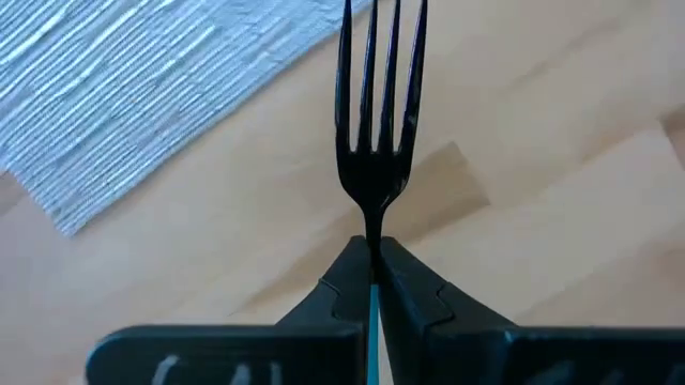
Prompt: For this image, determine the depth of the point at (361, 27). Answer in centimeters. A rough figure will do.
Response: 14 cm.

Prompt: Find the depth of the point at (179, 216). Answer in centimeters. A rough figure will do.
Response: 16 cm.

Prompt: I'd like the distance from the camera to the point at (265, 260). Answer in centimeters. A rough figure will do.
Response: 16 cm.

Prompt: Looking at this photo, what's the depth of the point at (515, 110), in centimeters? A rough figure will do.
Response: 14 cm.

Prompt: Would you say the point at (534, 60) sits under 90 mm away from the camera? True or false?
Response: False.

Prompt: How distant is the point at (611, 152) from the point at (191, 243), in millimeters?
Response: 191 mm.

